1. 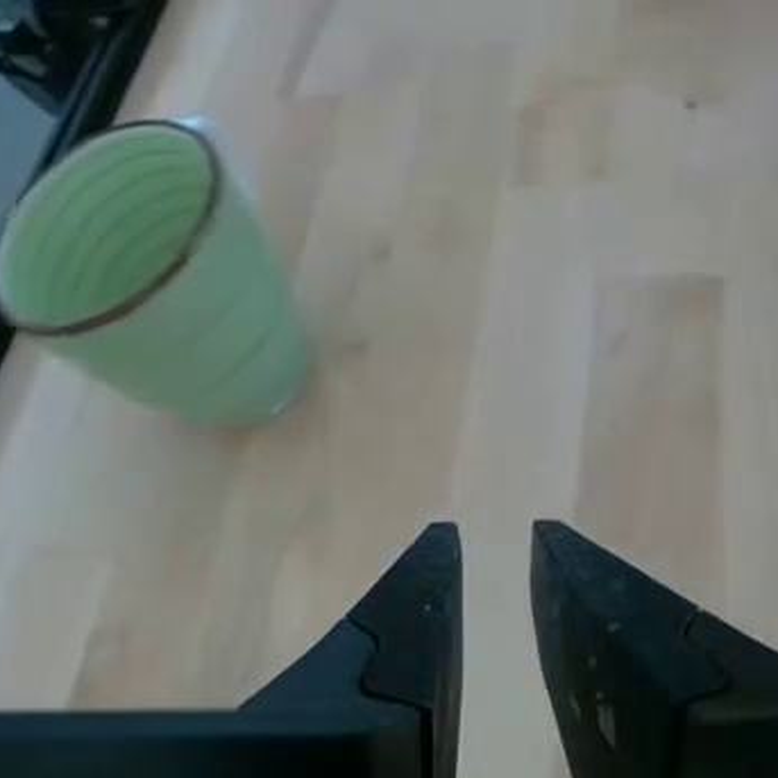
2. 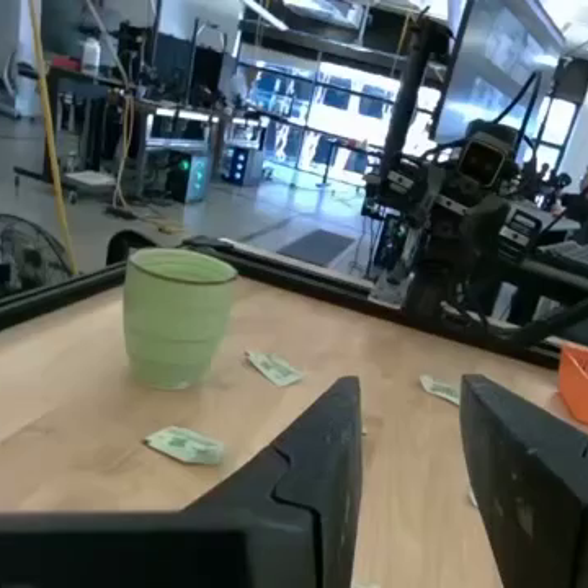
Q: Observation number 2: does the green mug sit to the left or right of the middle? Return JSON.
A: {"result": "left"}
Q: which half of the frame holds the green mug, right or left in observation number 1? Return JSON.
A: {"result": "left"}
